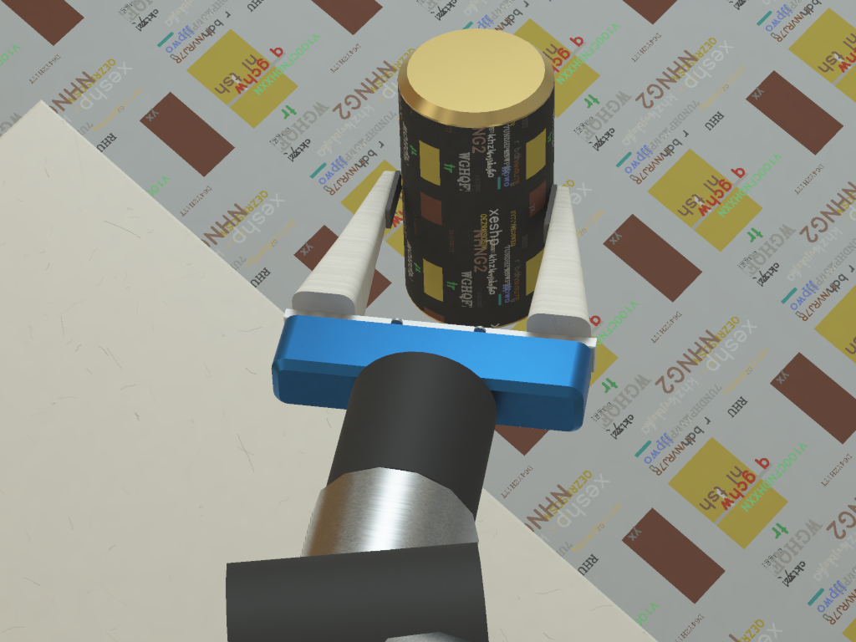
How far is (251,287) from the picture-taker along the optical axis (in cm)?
148.9

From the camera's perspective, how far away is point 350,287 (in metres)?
1.14

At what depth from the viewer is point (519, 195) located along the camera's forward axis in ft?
3.87

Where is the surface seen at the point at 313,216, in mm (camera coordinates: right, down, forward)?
(-94, -86, 2289)

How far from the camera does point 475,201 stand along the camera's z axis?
1174 mm

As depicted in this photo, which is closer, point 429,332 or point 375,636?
point 375,636

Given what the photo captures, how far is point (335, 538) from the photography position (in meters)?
1.02

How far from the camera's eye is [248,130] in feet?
7.61

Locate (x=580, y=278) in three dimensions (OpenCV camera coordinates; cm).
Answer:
(6.3, -1.7, 114.6)

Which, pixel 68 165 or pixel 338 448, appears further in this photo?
pixel 68 165

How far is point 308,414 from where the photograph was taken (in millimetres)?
1462

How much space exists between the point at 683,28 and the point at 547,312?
1264 millimetres

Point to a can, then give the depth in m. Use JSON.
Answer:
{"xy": [475, 174], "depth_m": 1.164}

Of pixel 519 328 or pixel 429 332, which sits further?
pixel 519 328

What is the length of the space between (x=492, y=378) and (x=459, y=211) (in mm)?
106

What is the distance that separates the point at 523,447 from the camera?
2214mm

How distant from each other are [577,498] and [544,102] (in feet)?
3.50

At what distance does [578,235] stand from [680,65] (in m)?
0.18
